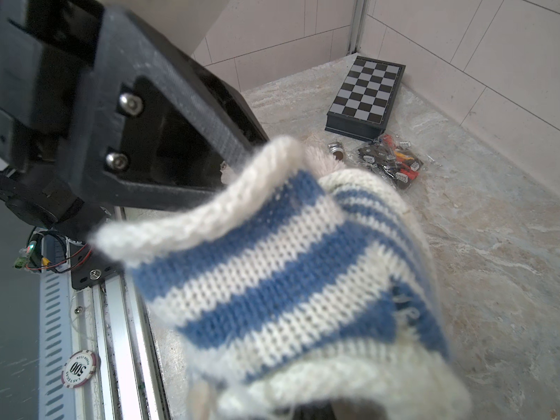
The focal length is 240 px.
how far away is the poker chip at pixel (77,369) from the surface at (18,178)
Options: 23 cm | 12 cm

23 cm

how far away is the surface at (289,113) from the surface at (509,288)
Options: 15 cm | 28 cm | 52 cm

52 cm

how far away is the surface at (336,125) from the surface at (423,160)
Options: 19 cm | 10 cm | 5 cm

19 cm

